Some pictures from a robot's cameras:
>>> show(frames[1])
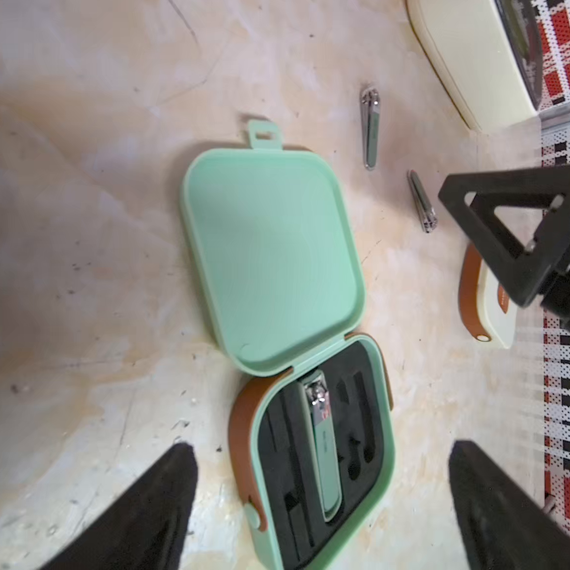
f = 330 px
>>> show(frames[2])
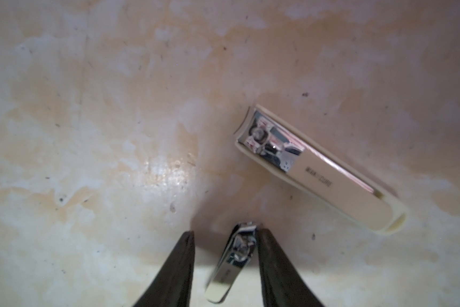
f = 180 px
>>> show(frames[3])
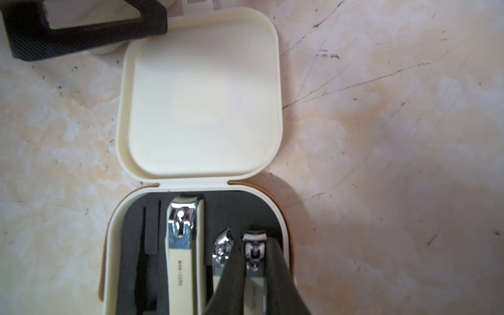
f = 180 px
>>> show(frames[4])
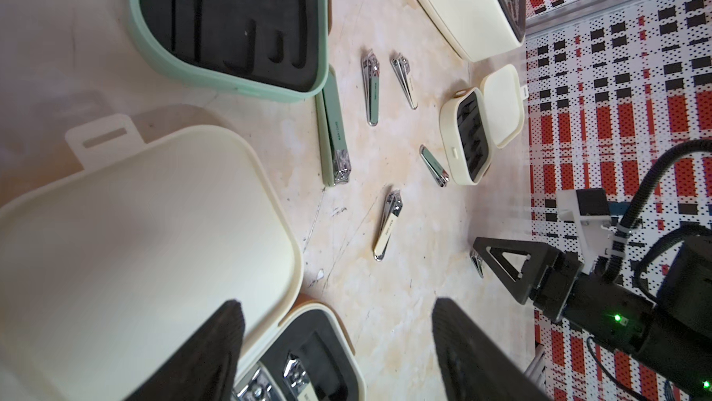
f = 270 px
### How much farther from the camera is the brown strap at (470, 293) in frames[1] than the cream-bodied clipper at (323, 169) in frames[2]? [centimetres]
27.9 centimeters.

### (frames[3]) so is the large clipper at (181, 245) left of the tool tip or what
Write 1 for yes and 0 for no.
1

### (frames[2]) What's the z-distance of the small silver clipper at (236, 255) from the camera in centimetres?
9.3 centimeters.

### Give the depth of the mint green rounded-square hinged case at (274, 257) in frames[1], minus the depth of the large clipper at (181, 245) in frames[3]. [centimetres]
7.7 centimeters.

